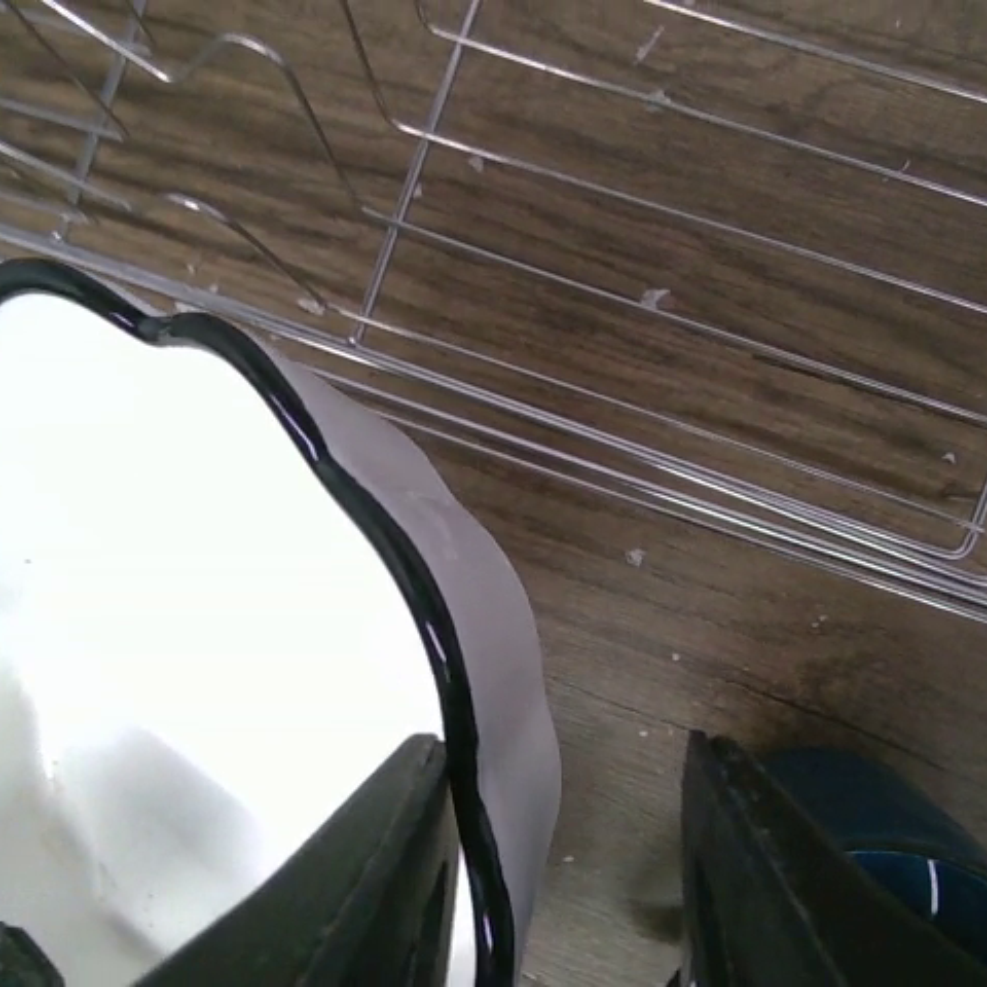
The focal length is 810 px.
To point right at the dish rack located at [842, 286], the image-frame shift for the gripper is up.
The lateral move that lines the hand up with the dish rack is 8.8cm right.
